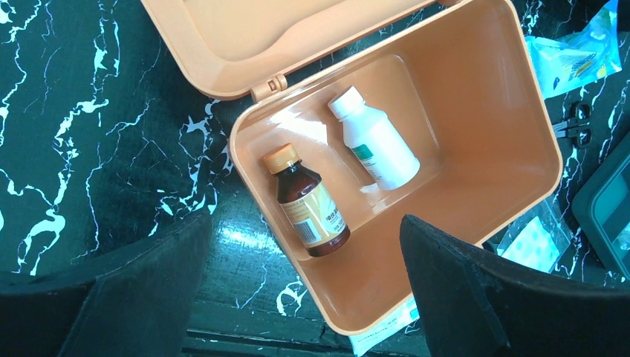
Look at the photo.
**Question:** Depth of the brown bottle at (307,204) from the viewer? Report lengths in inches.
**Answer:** 10.6 inches

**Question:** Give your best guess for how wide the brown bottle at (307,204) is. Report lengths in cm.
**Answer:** 4.0 centimeters

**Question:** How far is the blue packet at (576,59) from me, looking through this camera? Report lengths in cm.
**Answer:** 36.3 centimeters

